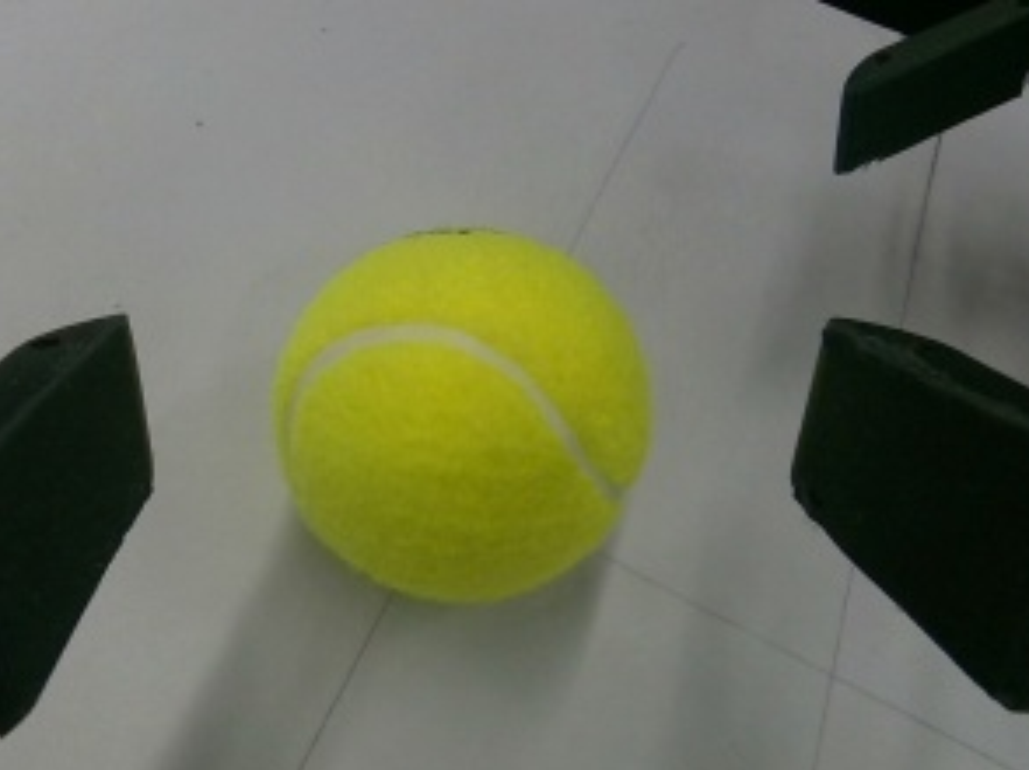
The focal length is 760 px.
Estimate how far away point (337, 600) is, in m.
0.154
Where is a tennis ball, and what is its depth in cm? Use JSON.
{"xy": [463, 383], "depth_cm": 10.9}
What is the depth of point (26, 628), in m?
0.073
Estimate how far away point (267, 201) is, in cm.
20.1
